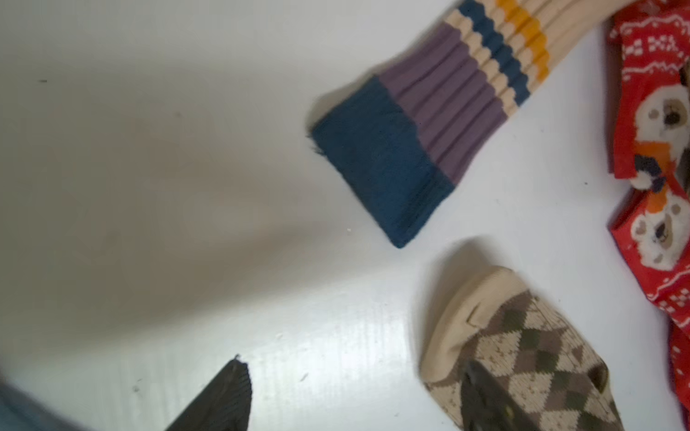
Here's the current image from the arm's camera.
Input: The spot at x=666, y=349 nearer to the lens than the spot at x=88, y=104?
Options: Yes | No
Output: No
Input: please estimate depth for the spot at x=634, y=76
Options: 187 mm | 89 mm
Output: 187 mm
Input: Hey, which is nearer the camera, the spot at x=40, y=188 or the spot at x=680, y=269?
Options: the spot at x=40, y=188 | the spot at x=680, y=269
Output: the spot at x=40, y=188
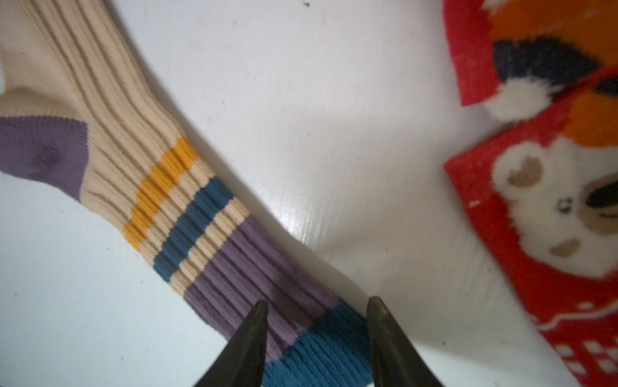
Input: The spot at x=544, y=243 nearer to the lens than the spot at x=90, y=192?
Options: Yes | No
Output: Yes
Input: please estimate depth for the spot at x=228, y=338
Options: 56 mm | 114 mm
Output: 114 mm
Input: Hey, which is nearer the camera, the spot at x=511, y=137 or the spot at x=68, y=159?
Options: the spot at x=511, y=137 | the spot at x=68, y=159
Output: the spot at x=511, y=137
